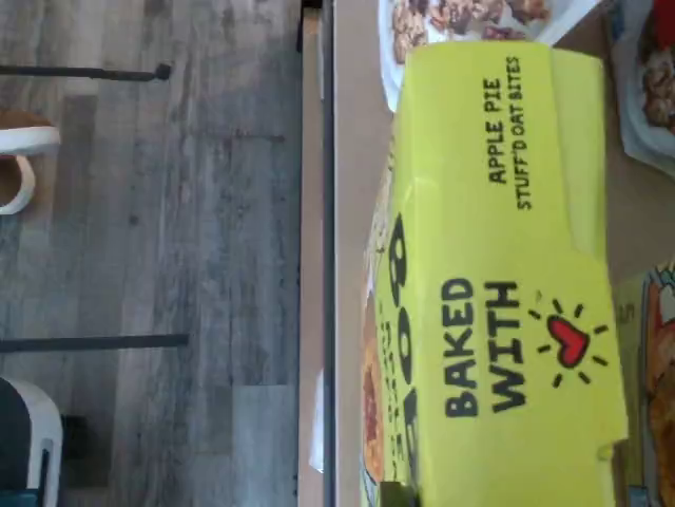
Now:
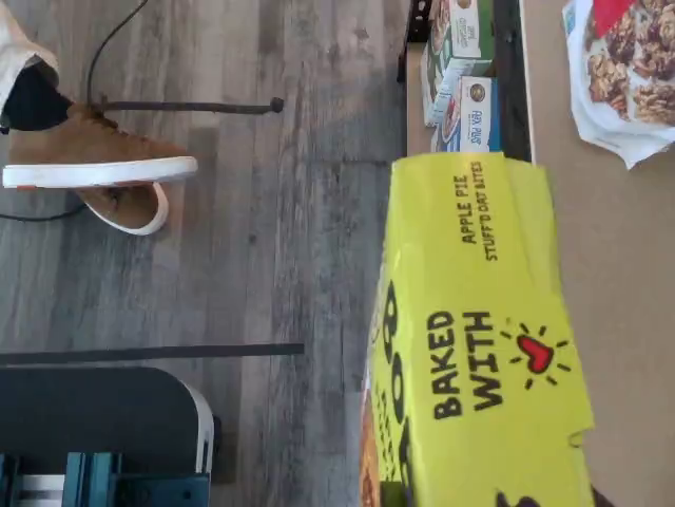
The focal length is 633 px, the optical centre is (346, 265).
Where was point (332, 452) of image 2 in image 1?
[216, 452]
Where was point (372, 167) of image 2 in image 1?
[268, 143]
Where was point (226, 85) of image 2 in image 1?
[106, 48]
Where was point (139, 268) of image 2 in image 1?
[3, 252]
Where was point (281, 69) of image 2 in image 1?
[169, 32]
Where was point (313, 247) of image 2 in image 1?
[202, 229]
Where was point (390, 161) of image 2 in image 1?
[289, 136]
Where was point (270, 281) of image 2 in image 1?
[152, 266]
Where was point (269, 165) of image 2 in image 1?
[154, 138]
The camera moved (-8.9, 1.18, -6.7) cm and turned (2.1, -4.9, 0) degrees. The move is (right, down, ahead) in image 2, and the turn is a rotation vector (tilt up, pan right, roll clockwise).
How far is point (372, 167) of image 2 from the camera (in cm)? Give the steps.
In image 1: (268, 143)
Lens distortion: small
With the camera's turn undone = (268, 143) rotated by (-2.1, 4.9, 0) degrees = (323, 168)
Disparity in x = 323 − 372 = -49 px
Pixels from centre = 323 − 346 = -23 px
Depth = (focal length × move right − pixels from centre × move ahead) / disparity = (633 × (-8.9) − (-23) × (-6.7)) / (-49) = (-5633.7 − 154.1) / (-49) = -5787.8 / (-49) = 118.1 cm
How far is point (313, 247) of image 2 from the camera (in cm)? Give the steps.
In image 1: (202, 229)
Lens distortion: small
With the camera's turn undone = (202, 229) rotated by (-2.1, 4.9, 0) degrees = (258, 253)
Disparity in x = 258 − 313 = -55 px
Pixels from centre = 258 − 346 = -88 px
Depth = (focal length × move right − pixels from centre × move ahead) / disparity = (633 × (-8.9) − (-88) × (-6.7)) / (-55) = (-5633.7 − 589.6) / (-55) = -6223.3 / (-55) = 113.2 cm
